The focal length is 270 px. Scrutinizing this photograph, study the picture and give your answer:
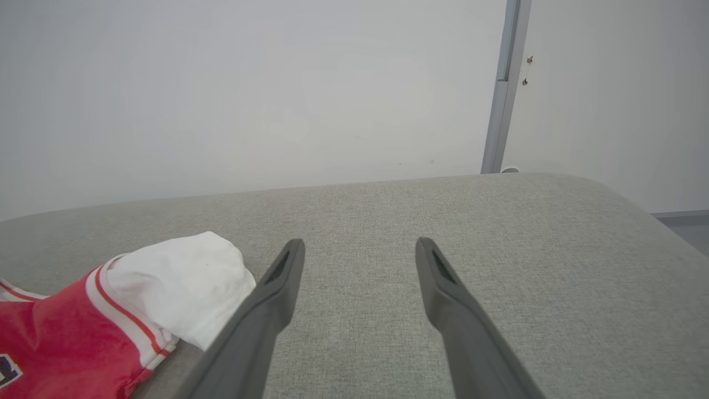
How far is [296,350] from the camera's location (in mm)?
201

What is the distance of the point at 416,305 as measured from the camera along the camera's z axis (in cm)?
22.2

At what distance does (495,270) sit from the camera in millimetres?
246

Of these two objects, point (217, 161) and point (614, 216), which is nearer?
point (614, 216)

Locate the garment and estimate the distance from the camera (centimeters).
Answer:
(66, 343), 16.9 centimeters

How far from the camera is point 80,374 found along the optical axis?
0.165 m

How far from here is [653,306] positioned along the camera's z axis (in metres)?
0.202

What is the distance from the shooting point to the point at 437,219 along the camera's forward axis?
0.316 metres

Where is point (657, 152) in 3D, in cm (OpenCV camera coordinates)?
(69.0, -10.5, 59.9)

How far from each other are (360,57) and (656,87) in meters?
0.599

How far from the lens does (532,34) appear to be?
0.481 metres

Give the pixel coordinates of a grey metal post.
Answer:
(502, 83)

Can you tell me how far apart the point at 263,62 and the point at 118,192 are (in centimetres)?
45.7

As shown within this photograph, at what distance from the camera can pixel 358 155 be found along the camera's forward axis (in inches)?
22.51

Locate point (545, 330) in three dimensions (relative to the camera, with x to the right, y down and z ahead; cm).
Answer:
(13.9, 9.6, 19.7)

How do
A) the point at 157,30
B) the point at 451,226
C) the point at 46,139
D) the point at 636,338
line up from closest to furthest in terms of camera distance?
the point at 636,338 → the point at 451,226 → the point at 157,30 → the point at 46,139

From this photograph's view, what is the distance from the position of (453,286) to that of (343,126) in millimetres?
491

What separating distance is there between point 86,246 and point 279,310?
16.24 inches

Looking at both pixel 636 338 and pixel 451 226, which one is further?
pixel 451 226
